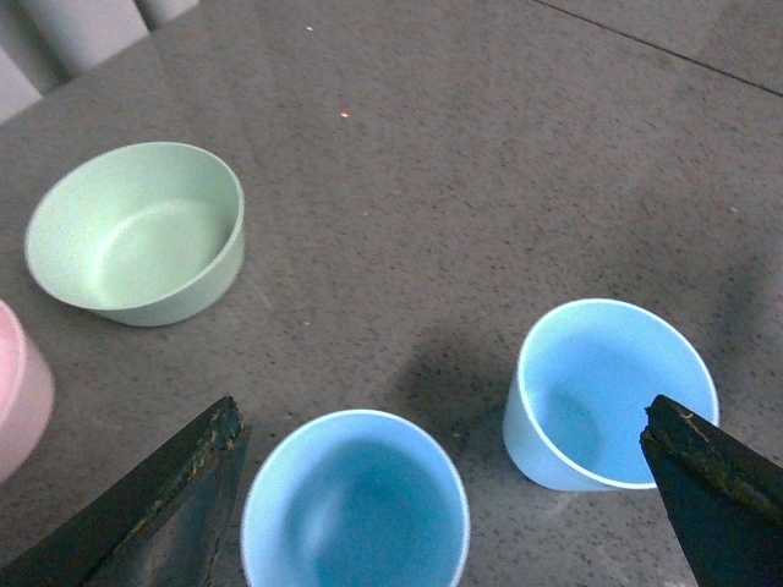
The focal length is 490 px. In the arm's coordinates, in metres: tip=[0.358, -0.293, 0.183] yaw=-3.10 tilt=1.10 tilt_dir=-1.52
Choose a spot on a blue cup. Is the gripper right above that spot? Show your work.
Blue cup: pixel (357, 502)
Where the gripper would land: (410, 521)
Offset right in the picture: about -0.026 m
Offset up in the picture: about 0.009 m
Picture right, in the arm's axes = (cos(yaw), sin(yaw)) = (cos(-3.10), sin(-3.10)) = (-0.999, -0.042)
Picture up, in the arm's axes = (-sin(yaw), cos(yaw)) = (0.042, -0.999)
Move = offset right * picture right + offset up * picture up = -0.026 * (-0.999, -0.042) + 0.009 * (0.042, -0.999) = (0.026, -0.008) m
New position = tip + move = (0.358, -0.293) + (0.026, -0.008) = (0.384, -0.301) m
Distance to move = sqrt(0.026^2 + (-0.008)^2) = 0.027 m
Lined up (within 0.02 m)? 0.027 >= 0.02, so no
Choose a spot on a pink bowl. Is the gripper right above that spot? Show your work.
Pink bowl: pixel (26, 376)
Where the gripper would land: (410, 521)
Offset right in the picture: about -0.180 m
Offset up in the picture: about 0.055 m
Picture right, in the arm's axes = (cos(yaw), sin(yaw)) = (cos(-3.10), sin(-3.10)) = (-0.999, -0.042)
Picture up, in the arm's axes = (-sin(yaw), cos(yaw)) = (0.042, -0.999)
Move = offset right * picture right + offset up * picture up = -0.180 * (-0.999, -0.042) + 0.055 * (0.042, -0.999) = (0.182, -0.047) m
New position = tip + move = (0.358, -0.293) + (0.182, -0.047) = (0.540, -0.340) m
Distance to move = sqrt(0.182^2 + (-0.047)^2) = 0.188 m
Lined up (within 0.02 m)? 0.188 >= 0.02, so no
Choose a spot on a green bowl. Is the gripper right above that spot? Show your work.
Green bowl: pixel (135, 241)
Where the gripper would land: (410, 521)
Offset right in the picture: about -0.174 m
Offset up in the picture: about 0.161 m
Picture right, in the arm's axes = (cos(yaw), sin(yaw)) = (cos(-3.10), sin(-3.10)) = (-0.999, -0.042)
Picture up, in the arm's axes = (-sin(yaw), cos(yaw)) = (0.042, -0.999)
Move = offset right * picture right + offset up * picture up = -0.174 * (-0.999, -0.042) + 0.161 * (0.042, -0.999) = (0.181, -0.154) m
New position = tip + move = (0.358, -0.293) + (0.181, -0.154) = (0.539, -0.447) m
Distance to move = sqrt(0.181^2 + (-0.154)^2) = 0.238 m
Lined up (within 0.02 m)? 0.238 >= 0.02, so no
